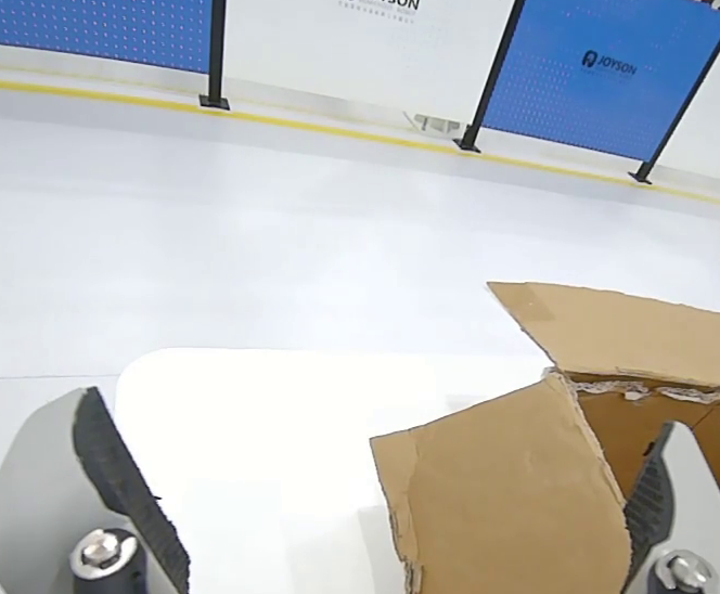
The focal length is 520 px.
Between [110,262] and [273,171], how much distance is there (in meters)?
0.940

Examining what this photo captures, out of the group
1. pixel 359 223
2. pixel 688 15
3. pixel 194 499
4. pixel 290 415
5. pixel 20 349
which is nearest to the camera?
pixel 194 499

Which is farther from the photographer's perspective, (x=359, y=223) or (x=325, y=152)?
(x=325, y=152)

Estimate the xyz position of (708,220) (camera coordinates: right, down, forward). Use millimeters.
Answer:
(2448, -558, 3602)

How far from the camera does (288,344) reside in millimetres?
1511

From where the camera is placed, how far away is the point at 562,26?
310.1 cm

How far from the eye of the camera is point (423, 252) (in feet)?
7.007

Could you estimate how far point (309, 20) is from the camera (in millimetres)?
2731

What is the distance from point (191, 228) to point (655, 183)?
3.480m

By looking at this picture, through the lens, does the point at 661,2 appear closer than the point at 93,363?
No

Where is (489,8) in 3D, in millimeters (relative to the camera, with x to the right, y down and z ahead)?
(677, -1488, 2940)

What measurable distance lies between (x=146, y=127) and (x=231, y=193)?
584 mm

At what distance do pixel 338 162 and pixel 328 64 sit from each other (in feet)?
1.920

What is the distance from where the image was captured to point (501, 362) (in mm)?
562

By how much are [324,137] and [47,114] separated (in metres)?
1.207

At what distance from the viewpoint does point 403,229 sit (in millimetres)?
2253

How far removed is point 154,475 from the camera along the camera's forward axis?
353mm

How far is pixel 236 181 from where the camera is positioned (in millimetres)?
2206

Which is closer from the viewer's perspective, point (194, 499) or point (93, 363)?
point (194, 499)

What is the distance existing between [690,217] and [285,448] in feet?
12.927

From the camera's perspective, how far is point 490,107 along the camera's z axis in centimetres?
324.1

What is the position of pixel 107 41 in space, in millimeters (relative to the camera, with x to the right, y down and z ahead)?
(-1101, -1106, 2548)

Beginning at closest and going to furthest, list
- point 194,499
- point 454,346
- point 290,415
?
point 194,499, point 290,415, point 454,346
